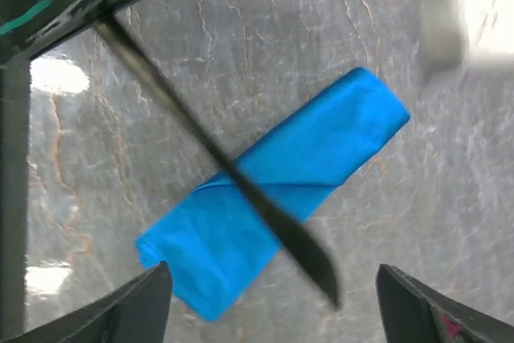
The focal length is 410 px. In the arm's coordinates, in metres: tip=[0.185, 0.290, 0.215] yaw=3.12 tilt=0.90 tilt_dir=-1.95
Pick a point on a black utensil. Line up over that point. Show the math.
Black utensil: at (261, 205)
Going straight down, the gripper lands at: (181, 241)
Error right in the picture ≈ 0.002 m
Error up in the picture ≈ 0.026 m
Picture right, in the arm's axes = (cos(yaw), sin(yaw)) = (cos(3.12), sin(3.12)) = (-1.000, 0.022)
Picture up, in the arm's axes = (-sin(yaw), cos(yaw)) = (-0.022, -1.000)
Move = error right × picture right + error up × picture up = 0.002 × (-1.000, 0.022) + 0.026 × (-0.022, -1.000) = (-0.003, -0.026) m
Goal = tip + move = (0.185, 0.290) + (-0.003, -0.026) = (0.182, 0.264) m
Distance to move = √((-0.003)² + (-0.026)²) = 0.026 m
Lined up to begin with (within 0.02 m)? 0.026 ≥ 0.02, so no
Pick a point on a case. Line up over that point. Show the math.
Case: at (291, 184)
Going straight down, the gripper lands at: (181, 241)
Error right in the picture ≈ 0.095 m
Error up in the picture ≈ 0.044 m
Picture right, in the arm's axes = (cos(yaw), sin(yaw)) = (cos(3.12), sin(3.12)) = (-1.000, 0.022)
Picture up, in the arm's axes = (-sin(yaw), cos(yaw)) = (-0.022, -1.000)
Move = error right × picture right + error up × picture up = 0.095 × (-1.000, 0.022) + 0.044 × (-0.022, -1.000) = (-0.096, -0.042) m
Goal = tip + move = (0.185, 0.290) + (-0.096, -0.042) = (0.089, 0.248) m
Distance to move = √((-0.096)² + (-0.042)²) = 0.105 m
Lined up to begin with (within 0.02 m)? 0.105 ≥ 0.02, so no
